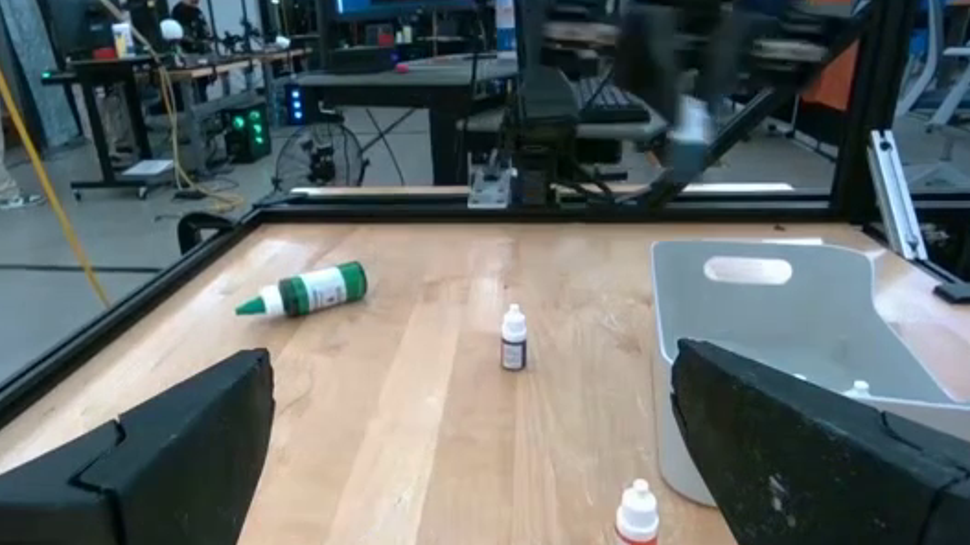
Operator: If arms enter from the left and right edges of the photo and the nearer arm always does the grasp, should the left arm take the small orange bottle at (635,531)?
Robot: no
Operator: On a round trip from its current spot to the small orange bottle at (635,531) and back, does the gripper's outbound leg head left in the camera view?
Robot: no
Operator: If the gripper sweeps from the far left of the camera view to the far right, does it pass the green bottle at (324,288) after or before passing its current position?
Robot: before
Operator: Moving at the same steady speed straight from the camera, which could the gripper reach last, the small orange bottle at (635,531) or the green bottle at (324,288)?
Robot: the green bottle
